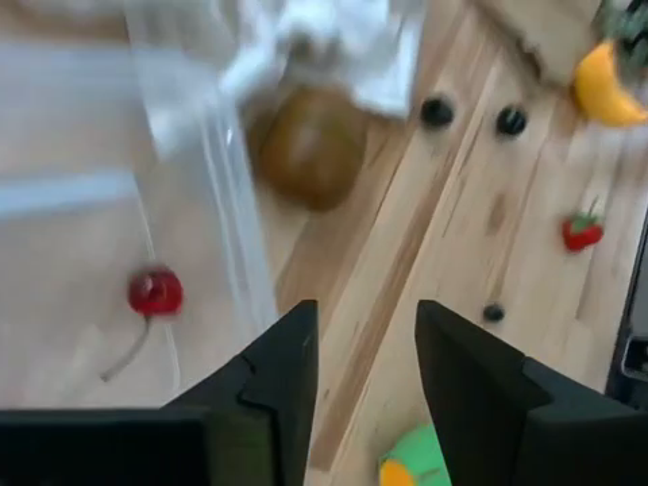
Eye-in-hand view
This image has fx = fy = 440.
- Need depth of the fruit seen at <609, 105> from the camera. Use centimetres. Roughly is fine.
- 43 centimetres
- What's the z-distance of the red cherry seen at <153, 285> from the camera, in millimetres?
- 202 millimetres
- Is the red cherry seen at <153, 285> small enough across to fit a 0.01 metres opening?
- no
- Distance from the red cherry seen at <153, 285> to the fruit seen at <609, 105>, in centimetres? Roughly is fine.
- 45 centimetres
